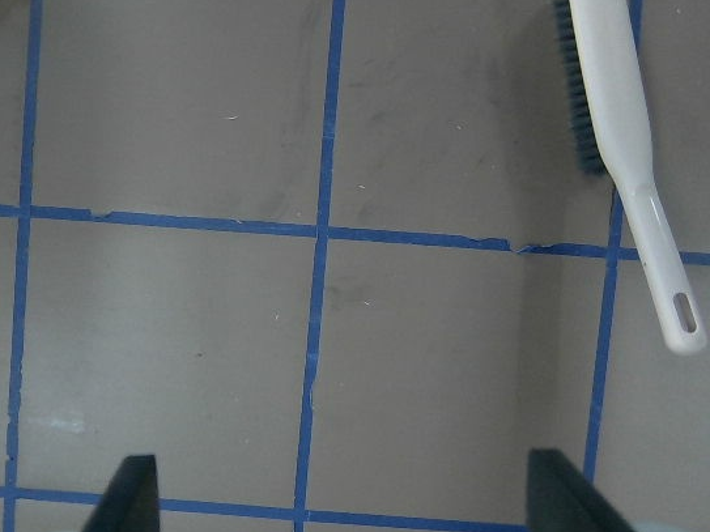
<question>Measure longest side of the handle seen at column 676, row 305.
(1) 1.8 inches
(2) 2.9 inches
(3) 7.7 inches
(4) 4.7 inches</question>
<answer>(4) 4.7 inches</answer>
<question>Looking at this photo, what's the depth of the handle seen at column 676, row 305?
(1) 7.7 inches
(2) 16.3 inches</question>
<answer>(2) 16.3 inches</answer>
